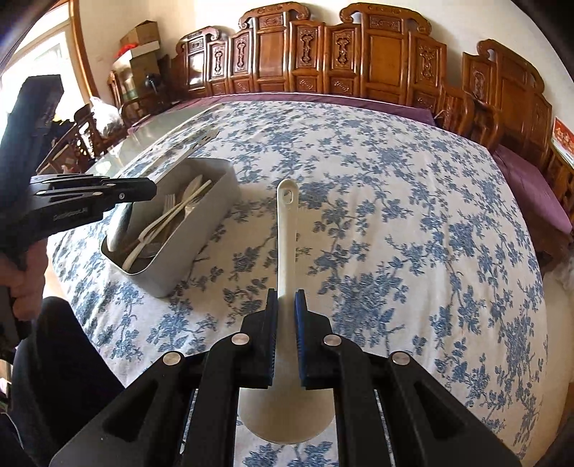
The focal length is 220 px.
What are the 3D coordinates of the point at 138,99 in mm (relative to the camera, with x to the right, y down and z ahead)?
(-1234, -1200, 1251)

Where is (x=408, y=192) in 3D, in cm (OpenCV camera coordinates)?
(19.3, -7.9, 30.3)

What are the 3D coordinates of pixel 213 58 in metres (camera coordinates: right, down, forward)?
(-0.550, -1.406, 1.189)

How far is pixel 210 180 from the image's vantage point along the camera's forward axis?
31.8 cm

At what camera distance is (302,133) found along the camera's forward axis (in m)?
0.455

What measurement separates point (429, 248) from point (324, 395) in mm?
224

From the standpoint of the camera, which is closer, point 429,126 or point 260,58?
point 429,126

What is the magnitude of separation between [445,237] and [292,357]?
26.1 centimetres

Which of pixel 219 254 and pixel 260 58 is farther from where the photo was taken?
pixel 260 58

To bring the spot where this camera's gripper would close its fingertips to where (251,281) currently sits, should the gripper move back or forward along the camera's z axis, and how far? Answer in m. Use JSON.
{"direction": "forward", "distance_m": 0.105}

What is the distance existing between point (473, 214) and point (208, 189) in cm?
44.2

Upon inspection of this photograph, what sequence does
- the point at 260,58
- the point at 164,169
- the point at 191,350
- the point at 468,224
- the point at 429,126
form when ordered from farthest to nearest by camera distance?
1. the point at 260,58
2. the point at 429,126
3. the point at 164,169
4. the point at 468,224
5. the point at 191,350

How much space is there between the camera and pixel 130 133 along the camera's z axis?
1.260 meters

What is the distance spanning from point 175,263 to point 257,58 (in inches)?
59.96

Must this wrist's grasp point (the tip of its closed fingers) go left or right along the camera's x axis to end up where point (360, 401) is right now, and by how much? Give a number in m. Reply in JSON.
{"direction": "right", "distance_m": 0.020}

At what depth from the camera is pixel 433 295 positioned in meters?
0.197

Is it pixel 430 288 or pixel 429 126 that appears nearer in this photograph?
pixel 430 288

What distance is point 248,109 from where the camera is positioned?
60.4cm

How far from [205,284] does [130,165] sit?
51.9 centimetres

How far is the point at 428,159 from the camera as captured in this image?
0.364 m

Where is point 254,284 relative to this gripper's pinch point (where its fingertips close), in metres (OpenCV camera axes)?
(-0.034, 0.008, 0.103)

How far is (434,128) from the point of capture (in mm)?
476

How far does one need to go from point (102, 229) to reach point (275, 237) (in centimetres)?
34.9

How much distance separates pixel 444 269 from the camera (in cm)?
21.4

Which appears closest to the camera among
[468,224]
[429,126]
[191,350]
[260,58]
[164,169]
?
[191,350]

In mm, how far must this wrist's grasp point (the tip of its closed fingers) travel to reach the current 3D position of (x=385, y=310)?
124

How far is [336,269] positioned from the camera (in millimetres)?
233
